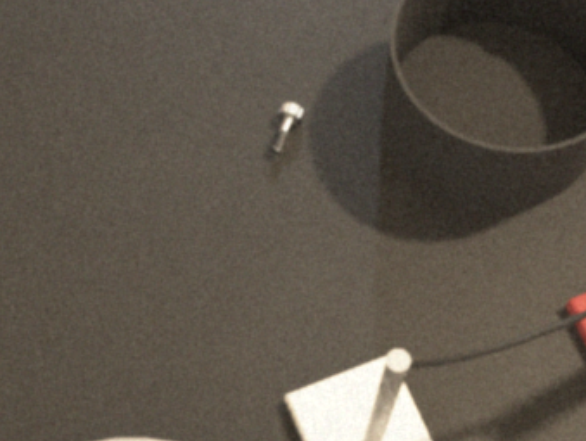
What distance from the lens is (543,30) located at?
0.909 m

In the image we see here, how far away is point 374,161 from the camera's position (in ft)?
2.855

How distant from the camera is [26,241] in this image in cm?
83.9

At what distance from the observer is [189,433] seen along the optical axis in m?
0.778
